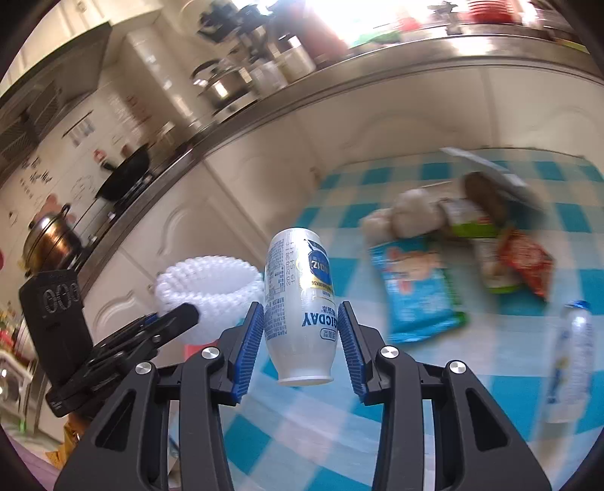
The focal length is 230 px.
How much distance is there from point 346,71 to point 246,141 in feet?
1.147

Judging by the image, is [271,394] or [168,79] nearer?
[271,394]

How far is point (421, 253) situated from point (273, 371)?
20.3 cm

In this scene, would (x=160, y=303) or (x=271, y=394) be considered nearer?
(x=160, y=303)

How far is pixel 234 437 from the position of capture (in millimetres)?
180

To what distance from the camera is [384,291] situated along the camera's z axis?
0.767ft

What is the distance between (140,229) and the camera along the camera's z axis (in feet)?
1.890

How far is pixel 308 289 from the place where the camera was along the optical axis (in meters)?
0.116

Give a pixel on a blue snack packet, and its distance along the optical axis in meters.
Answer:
(418, 290), 0.199 meters

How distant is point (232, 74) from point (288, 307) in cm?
93.1

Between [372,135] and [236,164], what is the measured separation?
431 mm

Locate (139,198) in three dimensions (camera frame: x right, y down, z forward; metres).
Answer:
(-0.477, -0.152, 0.544)

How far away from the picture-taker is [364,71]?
11.72 inches

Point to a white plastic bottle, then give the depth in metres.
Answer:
(299, 306), 0.110 metres

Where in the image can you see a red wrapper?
(525,260)

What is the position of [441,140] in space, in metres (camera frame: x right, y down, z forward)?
(0.258, -0.206, 0.344)

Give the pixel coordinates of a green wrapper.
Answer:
(472, 222)

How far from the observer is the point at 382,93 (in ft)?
1.087

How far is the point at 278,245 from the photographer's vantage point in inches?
5.49

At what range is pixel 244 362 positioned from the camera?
0.260 ft

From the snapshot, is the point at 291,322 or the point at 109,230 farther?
the point at 109,230
